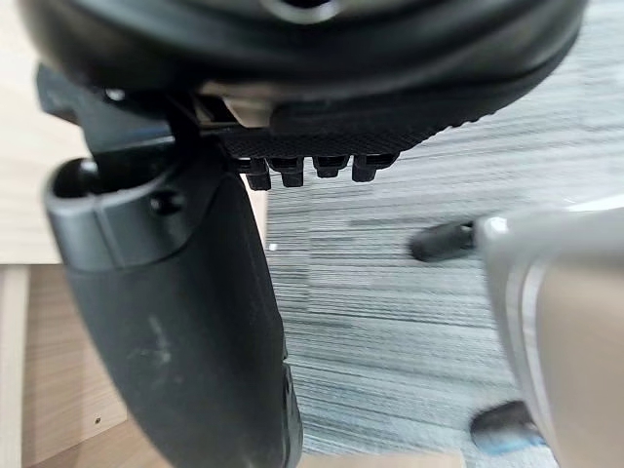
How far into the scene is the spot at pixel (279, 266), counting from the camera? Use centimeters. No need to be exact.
68 centimeters.
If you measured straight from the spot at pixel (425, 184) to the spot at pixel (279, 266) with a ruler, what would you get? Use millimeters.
The distance is about 358 millimeters.
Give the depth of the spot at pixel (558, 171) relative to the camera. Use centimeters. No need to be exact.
About 49 centimeters.
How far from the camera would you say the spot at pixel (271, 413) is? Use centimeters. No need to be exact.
I'd say 7 centimeters.
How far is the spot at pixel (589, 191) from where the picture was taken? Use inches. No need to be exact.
Maybe 18 inches.
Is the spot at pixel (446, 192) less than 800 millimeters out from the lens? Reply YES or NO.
YES
